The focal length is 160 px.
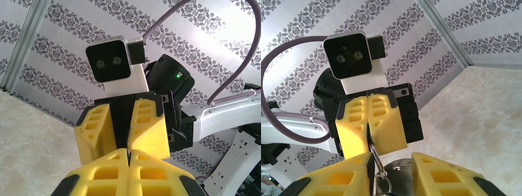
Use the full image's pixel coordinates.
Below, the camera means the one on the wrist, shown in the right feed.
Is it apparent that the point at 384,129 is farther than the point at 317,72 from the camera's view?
No

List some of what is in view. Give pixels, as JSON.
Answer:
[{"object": "thin wire ring", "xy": [378, 161]}]

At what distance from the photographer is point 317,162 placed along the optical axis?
0.803 m

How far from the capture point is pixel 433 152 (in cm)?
48.7

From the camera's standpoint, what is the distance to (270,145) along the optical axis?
14.28 inches

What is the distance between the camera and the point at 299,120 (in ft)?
1.023

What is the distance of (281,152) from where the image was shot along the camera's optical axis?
386mm

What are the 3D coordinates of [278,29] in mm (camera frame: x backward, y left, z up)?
(-640, 458, 282)

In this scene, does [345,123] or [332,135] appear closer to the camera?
[345,123]

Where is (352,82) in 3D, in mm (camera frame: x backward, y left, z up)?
(-184, 45, 20)

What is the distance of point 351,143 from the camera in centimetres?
11.1

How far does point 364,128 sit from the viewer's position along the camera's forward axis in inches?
4.32

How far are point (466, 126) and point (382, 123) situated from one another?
1.413ft

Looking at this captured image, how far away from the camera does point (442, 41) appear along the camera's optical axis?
75.2 cm

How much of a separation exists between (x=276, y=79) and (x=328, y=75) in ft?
1.951

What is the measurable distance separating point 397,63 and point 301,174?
56.0 centimetres

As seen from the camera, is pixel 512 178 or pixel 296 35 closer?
pixel 512 178

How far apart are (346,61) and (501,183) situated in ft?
1.149
